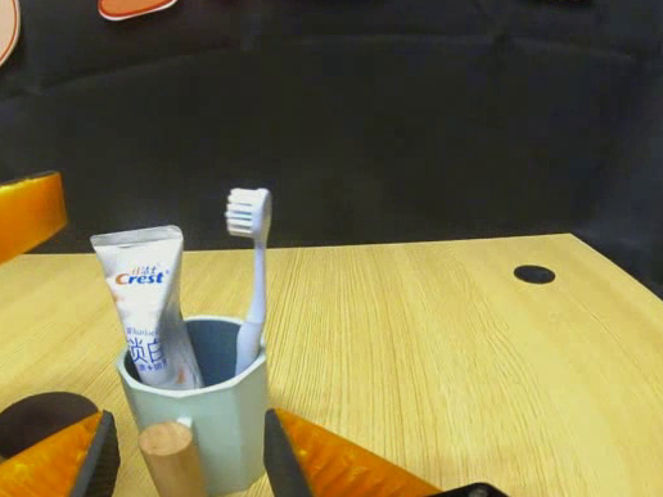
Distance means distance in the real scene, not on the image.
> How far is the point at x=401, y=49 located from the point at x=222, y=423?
46.8 centimetres
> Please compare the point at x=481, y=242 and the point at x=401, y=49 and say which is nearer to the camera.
the point at x=401, y=49
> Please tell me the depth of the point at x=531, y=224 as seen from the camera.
55.2 centimetres
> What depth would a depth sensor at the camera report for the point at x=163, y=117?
48.6 centimetres
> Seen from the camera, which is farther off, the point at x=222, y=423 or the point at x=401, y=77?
the point at x=401, y=77
